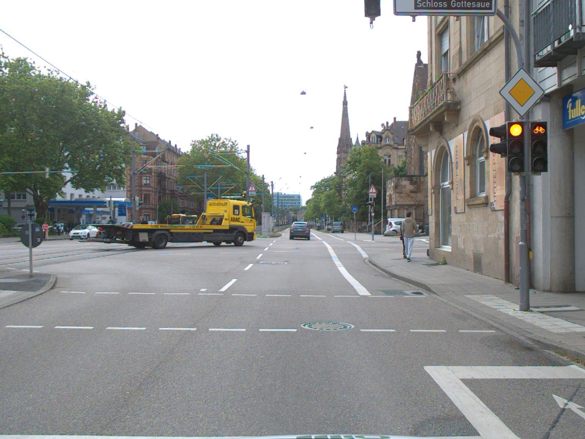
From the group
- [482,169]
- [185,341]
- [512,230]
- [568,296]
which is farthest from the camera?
[482,169]

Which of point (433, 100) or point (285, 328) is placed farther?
point (433, 100)

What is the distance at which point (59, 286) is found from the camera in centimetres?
1329

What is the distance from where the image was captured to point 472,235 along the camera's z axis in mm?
16451

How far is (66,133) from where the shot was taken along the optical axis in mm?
70728

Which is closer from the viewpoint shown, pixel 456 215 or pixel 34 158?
pixel 456 215

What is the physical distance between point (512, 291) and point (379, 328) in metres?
5.34

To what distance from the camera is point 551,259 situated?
12137mm

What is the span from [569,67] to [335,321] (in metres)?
6.64

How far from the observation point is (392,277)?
17327 millimetres

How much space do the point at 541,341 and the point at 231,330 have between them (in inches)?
159

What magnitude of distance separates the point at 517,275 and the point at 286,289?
5.14 metres

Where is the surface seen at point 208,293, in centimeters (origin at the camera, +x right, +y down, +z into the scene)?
(-173, 145, 1228)

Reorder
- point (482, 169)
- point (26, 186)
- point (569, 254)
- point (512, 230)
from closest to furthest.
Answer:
1. point (569, 254)
2. point (512, 230)
3. point (482, 169)
4. point (26, 186)

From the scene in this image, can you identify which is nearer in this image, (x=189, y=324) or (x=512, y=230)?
(x=189, y=324)

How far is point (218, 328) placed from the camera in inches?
323

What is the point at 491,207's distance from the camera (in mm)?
14847

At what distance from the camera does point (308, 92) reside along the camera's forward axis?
37015 mm

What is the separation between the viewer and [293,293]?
40.4 ft

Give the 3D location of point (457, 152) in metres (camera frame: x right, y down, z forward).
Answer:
(5.01, -1.95, 17.78)

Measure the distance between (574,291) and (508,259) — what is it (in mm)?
1763

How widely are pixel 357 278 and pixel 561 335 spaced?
9.09m

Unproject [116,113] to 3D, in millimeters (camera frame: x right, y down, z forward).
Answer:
(-23363, -13431, 79402)
